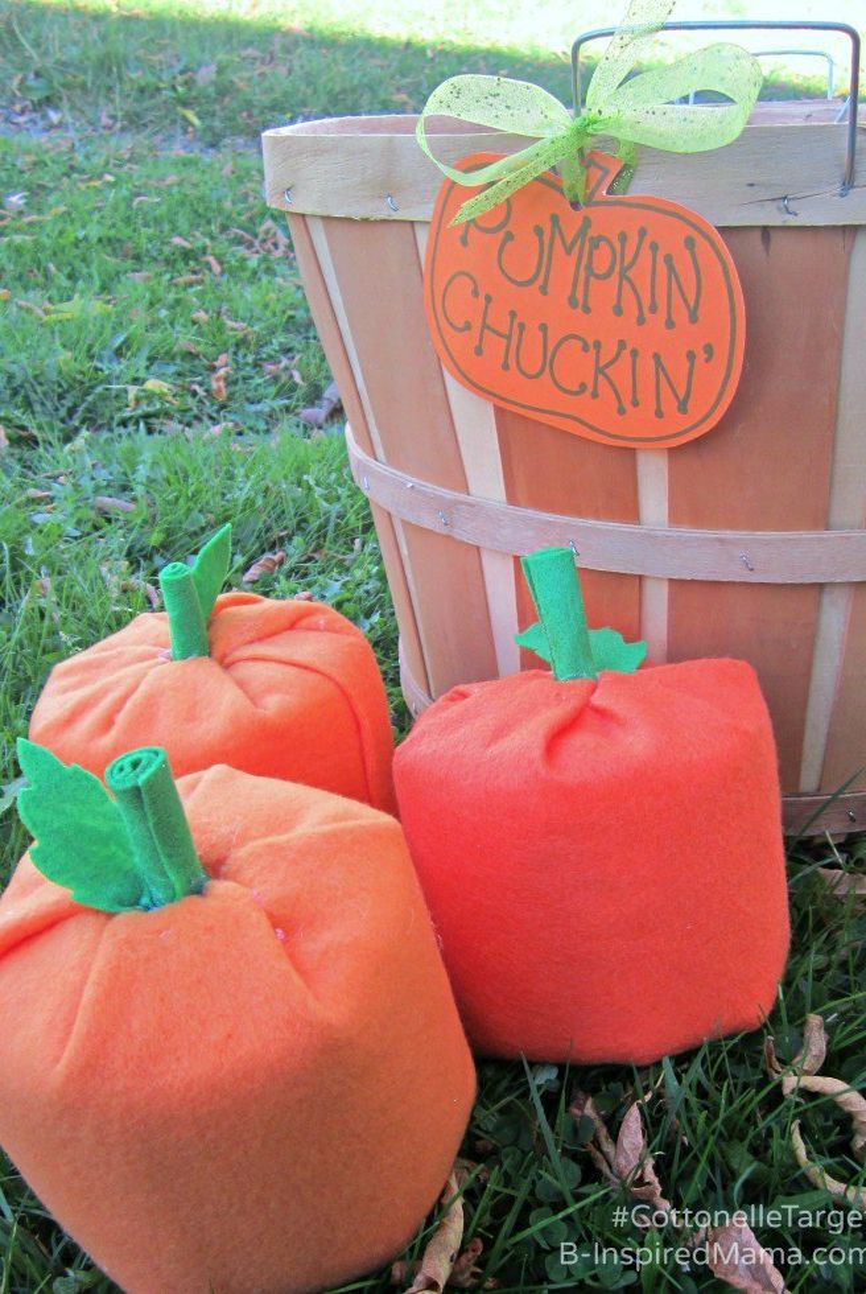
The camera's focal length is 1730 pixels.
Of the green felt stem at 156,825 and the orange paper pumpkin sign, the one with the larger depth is the orange paper pumpkin sign.
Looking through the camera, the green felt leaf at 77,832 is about 46.3 centimetres away.
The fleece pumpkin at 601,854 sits 50.8 centimetres from the camera.
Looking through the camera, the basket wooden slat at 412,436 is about 60.3 centimetres away.
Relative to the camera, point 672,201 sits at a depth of 50.7 centimetres.
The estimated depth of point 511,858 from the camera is 51.4 centimetres.
